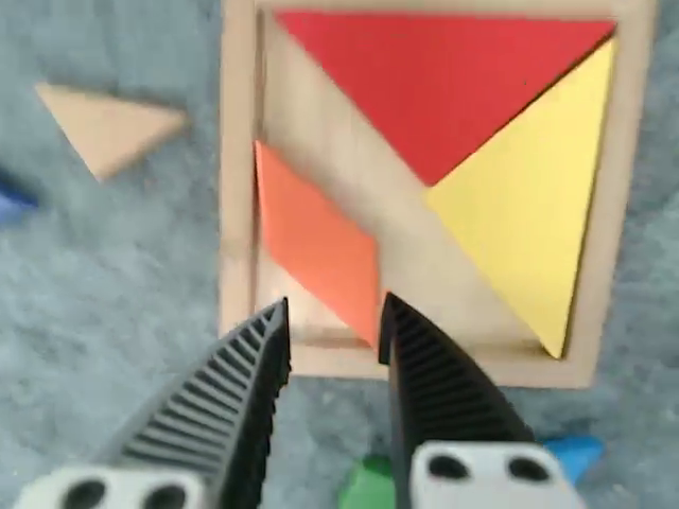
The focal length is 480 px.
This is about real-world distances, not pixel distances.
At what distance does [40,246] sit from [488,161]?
0.490 ft

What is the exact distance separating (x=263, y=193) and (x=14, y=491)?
15.2 centimetres

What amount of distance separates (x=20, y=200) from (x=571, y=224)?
0.575ft

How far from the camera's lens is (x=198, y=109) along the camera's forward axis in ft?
0.50

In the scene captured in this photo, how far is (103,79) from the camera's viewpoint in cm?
15.3

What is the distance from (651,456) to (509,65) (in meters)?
0.15

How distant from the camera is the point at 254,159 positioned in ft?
0.50

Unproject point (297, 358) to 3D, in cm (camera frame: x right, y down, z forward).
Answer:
(-1.4, 3.5, 16.3)

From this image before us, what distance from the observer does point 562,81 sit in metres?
0.14

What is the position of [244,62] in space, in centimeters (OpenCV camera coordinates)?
(-2.9, -5.9, 14.7)

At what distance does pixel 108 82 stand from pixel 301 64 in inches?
2.44

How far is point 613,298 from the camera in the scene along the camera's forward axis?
0.16 m

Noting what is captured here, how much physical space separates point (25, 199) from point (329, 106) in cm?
10.2

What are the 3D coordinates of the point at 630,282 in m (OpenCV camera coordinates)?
(0.098, 0.009, 0.161)

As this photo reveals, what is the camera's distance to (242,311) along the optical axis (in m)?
0.16

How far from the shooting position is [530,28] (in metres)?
0.14

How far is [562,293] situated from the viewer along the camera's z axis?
15.8 centimetres

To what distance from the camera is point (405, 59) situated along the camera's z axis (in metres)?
0.14
